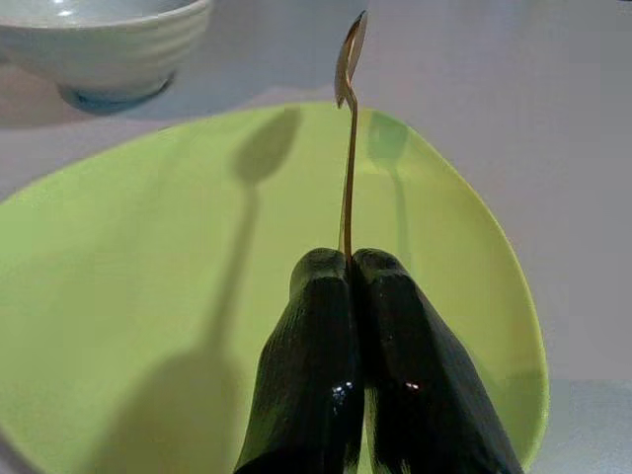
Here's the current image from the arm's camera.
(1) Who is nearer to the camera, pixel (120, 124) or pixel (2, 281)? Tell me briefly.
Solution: The closer one is pixel (2, 281).
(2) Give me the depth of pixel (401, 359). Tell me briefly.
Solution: I'd estimate 63 millimetres.
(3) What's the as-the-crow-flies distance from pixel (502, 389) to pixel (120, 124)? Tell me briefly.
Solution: Best guess: 231 millimetres.
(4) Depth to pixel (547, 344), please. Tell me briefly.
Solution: Roughly 140 millimetres from the viewpoint.
